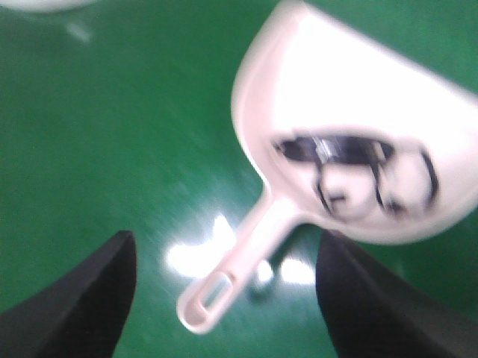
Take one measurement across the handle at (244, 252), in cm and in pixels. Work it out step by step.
True size ≈ 12.8 cm
Edges: (185, 325), (289, 199)
Apparent size = sqrt((289 - 185)^2 + (325 - 199)^2) = 163 px
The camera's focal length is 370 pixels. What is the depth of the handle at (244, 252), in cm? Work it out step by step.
Distance = focal length * true size / apparent size = 370 * 12.8 / 163 = 29.1 cm
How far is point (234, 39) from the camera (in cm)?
41.4
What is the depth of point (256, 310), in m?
0.357
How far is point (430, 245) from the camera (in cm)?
31.7
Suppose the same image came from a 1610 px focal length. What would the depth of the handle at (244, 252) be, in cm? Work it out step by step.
Distance = focal length * true size / apparent size = 1610 * 12.8 / 163 = 126.4 cm
